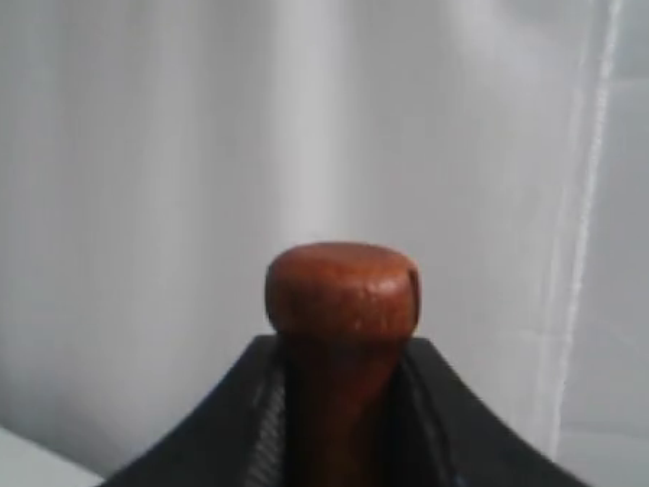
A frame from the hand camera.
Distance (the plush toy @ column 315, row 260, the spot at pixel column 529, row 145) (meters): No plush toy in view.
pestle pixel: column 343, row 292
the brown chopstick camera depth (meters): Not in frame.
the spot at pixel column 441, row 432 depth (meters): 0.084
